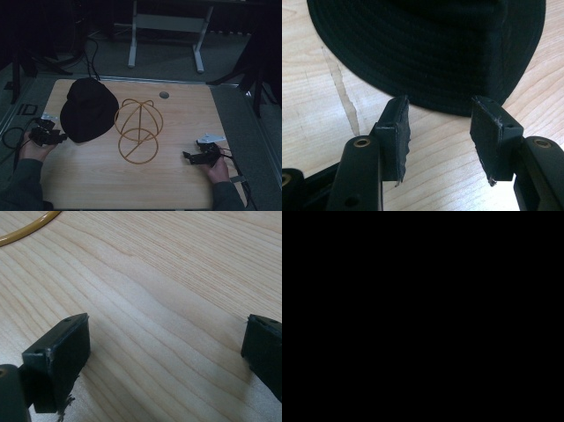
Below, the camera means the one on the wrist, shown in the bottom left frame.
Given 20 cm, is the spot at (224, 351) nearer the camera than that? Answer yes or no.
Yes
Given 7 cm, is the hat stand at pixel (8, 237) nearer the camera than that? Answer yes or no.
No
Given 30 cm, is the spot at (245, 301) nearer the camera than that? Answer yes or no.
Yes
